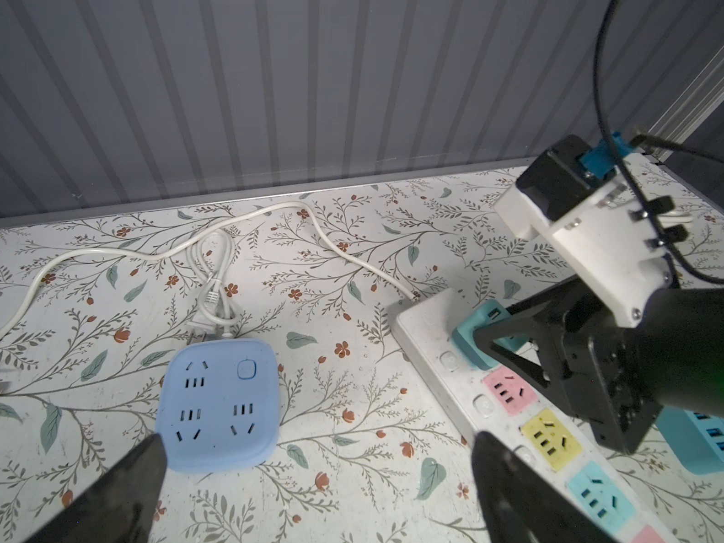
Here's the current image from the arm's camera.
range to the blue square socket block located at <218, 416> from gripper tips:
18.5 cm
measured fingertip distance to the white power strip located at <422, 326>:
23.2 cm
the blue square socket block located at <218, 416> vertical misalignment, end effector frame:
12.1 cm down
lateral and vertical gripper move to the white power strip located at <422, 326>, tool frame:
10.5 cm right, then 9.0 cm down
